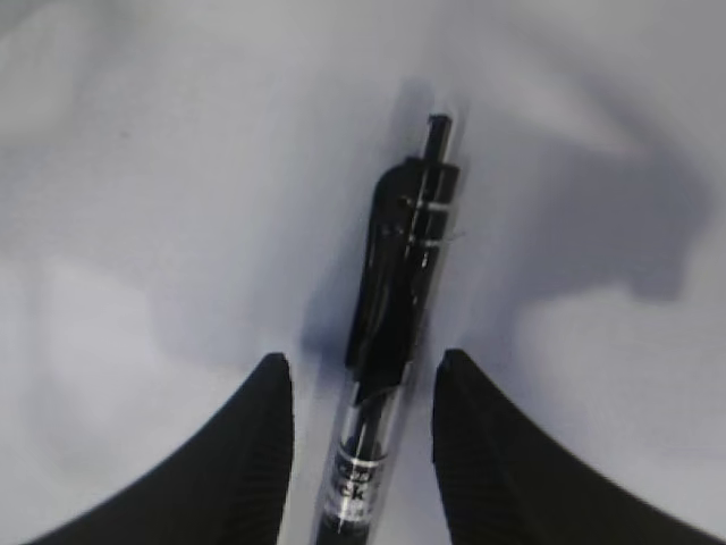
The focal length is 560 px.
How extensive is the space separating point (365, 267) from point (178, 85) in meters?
0.06

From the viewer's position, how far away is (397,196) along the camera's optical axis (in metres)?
0.11

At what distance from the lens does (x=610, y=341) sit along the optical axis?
120 millimetres

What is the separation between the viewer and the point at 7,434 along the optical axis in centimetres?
14.2

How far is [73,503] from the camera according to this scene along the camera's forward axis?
0.14m

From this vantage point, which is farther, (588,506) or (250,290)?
(250,290)

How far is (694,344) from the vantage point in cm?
11.9

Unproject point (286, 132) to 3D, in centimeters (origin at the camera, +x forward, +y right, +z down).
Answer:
(11.8, -1.7, -2.5)

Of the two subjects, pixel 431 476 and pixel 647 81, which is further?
pixel 431 476

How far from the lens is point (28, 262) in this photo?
0.13 m

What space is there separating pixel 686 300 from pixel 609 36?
5.6 cm

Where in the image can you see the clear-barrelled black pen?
[393,340]

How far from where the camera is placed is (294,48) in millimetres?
114

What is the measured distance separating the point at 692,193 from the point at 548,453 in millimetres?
66

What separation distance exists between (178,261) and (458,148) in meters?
0.07

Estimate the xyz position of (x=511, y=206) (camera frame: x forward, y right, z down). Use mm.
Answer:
(117, 30, -9)

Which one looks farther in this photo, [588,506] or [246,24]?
[246,24]

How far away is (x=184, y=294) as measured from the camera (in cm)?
12.9
